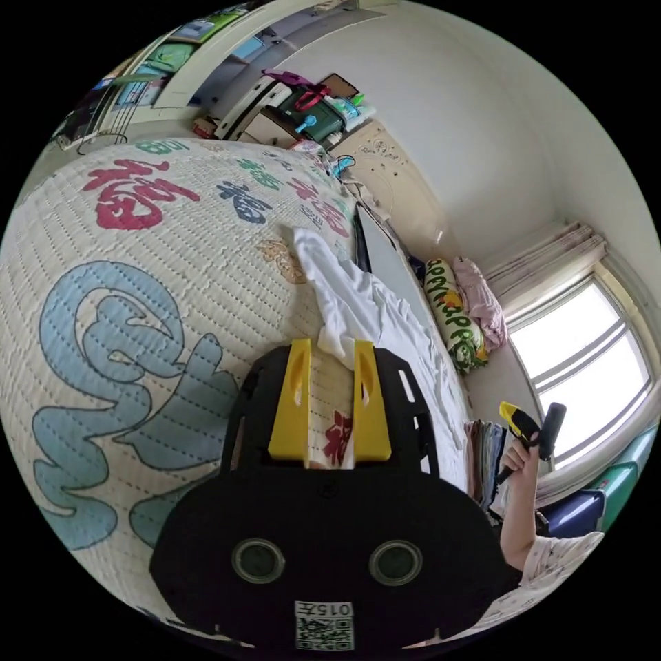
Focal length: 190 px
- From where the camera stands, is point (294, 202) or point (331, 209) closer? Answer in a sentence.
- Point (294, 202) is closer.
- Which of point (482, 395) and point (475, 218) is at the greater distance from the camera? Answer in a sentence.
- Point (475, 218) is deeper.
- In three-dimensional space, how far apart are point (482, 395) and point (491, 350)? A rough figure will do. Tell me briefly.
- Approximately 58 cm.
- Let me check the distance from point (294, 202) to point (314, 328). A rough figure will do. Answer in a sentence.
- It's about 38 cm.
